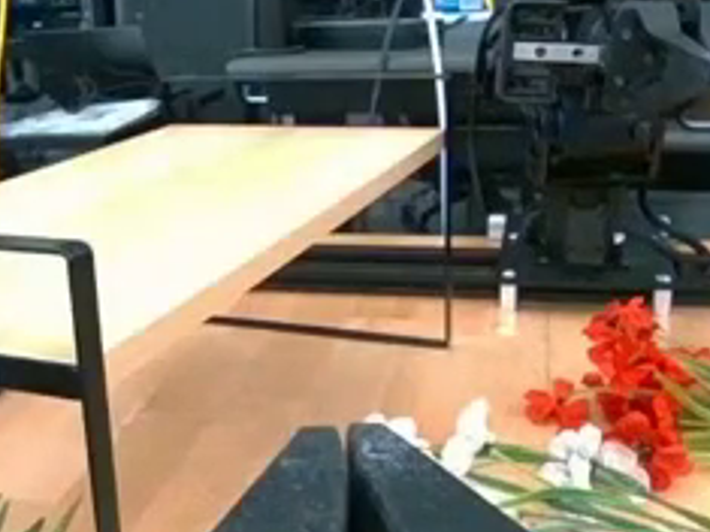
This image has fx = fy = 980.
- Given the spot at (x=403, y=116) and the spot at (x=666, y=107), return the one closer to the camera.
- The spot at (x=666, y=107)
- What is the distance between the camera and the spot at (x=472, y=7)? Round it. Don't use digits.
- One hundred forty-eight centimetres
- I want to know how far the spot at (x=74, y=346) is from the camera. Round it. Don't use digits.
- Twenty-eight centimetres
- Tell me the distance between the camera and the spot at (x=521, y=364). Round it. Don't use digits.
- Sixty-five centimetres
- Depth check: which is nearer the camera, the spot at (x=231, y=476) or the spot at (x=246, y=113)?
- The spot at (x=231, y=476)
